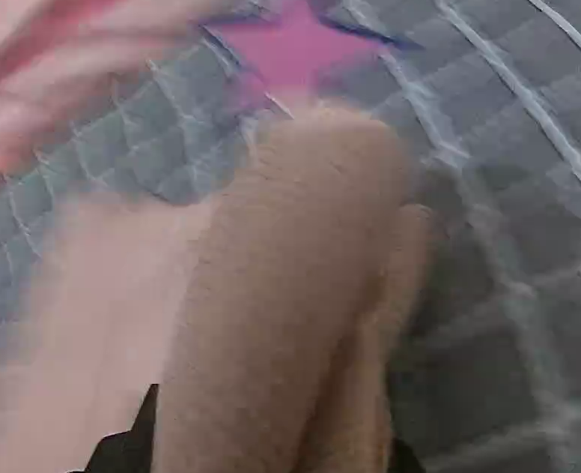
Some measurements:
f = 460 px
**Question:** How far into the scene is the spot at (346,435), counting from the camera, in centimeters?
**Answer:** 8.0 centimeters

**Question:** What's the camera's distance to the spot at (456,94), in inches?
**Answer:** 7.5 inches

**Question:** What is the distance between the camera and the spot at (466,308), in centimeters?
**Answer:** 13.4 centimeters

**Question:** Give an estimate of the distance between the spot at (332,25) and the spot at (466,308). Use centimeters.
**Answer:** 18.2 centimeters

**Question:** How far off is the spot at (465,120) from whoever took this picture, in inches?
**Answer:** 7.1 inches

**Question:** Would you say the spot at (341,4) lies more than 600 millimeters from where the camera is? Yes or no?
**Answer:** no

